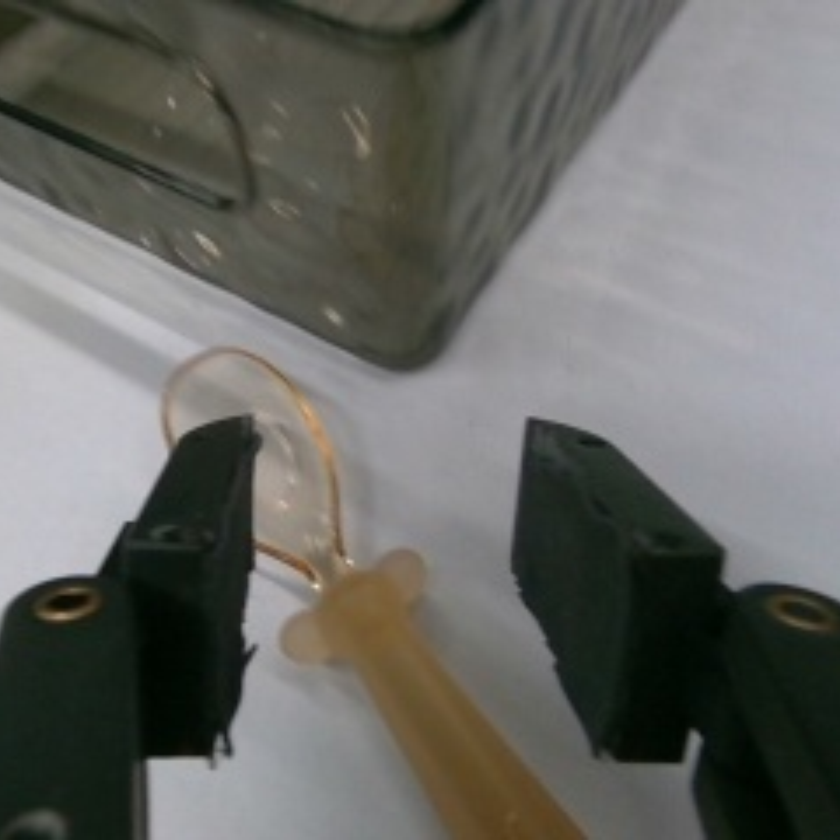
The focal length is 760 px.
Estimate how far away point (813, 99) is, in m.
0.18
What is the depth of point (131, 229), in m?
0.18
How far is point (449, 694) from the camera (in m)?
0.12
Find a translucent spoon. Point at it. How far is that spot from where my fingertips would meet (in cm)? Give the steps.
Where the fingertips would meet: at (371, 464), depth ≈ 11.2 cm
Translucent spoon: at (355, 628), depth ≈ 12.9 cm
Ahead = object depth - fingertip depth = 12.9 - 11.2 = 1.7 cm
Right of the fingertips ≈ -0.1 cm
Down from the fingertips ≈ 2.9 cm
Total distance = √(ahead² + right² + down²) = √(1.7² + (-0.1)² + 2.9²) = 3.4 cm
